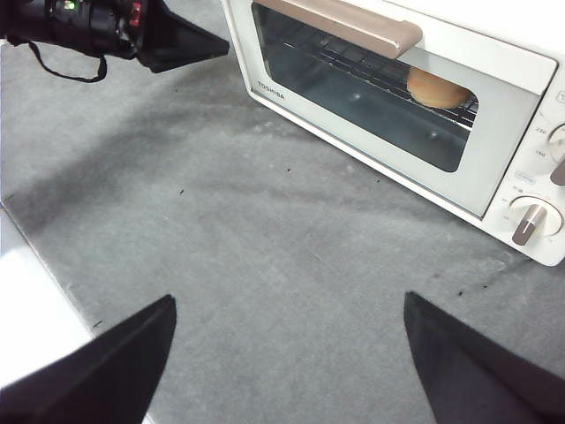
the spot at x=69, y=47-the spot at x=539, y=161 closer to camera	the spot at x=539, y=161
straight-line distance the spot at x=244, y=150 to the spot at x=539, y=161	30.3cm
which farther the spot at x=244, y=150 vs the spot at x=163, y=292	the spot at x=244, y=150
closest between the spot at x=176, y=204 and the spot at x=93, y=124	the spot at x=176, y=204
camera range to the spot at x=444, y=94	32.0cm
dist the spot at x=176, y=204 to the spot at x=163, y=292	10.2cm
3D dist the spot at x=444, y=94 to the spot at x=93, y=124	43.5cm
